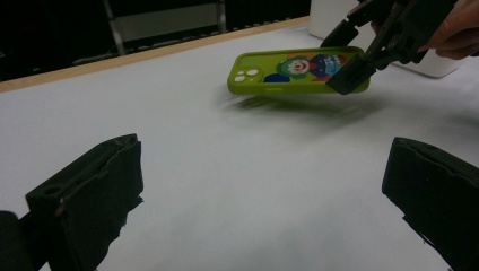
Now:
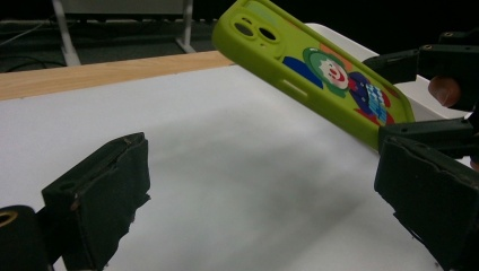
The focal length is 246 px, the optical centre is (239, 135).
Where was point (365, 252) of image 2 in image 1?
[404, 128]
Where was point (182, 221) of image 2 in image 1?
[245, 116]
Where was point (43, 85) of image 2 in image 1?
[128, 63]
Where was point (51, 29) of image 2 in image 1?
hidden
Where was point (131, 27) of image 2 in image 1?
hidden
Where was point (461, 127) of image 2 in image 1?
moved
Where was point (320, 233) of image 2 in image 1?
[360, 119]
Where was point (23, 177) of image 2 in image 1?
[132, 102]
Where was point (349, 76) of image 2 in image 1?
moved
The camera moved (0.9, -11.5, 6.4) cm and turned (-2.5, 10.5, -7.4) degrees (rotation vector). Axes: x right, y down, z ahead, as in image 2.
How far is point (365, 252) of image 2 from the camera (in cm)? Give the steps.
Same point in image 1: (404, 128)
Lens distortion: small
Without the rotation = (404, 128) rotated by (2.5, -10.5, 7.4) degrees = (346, 135)
Disparity in y = 135 - 252 = -117 px
Pixels from centre = 135 - 135 = 0 px
Depth = (focal length · move down - pixels from centre · move ahead) / disparity = (246 · (-11.5) - 0 · 6.4) / (-117) = (-2829 - 0) / (-117) = -2829 / (-117) = 24.2 cm
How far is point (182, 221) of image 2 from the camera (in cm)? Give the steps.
Same point in image 1: (245, 116)
Lens distortion: small
Without the rotation = (245, 116) rotated by (2.5, -10.5, 7.4) degrees = (203, 103)
Disparity in y = 103 - 221 = -118 px
Pixels from centre = 103 - 135 = -32 px
Depth = (focal length · move down - pixels from centre · move ahead) / disparity = (246 · (-11.5) - (-32) · 6.4) / (-118) = (-2829 - (-204.8)) / (-118) = -2624.2 / (-118) = 22.2 cm
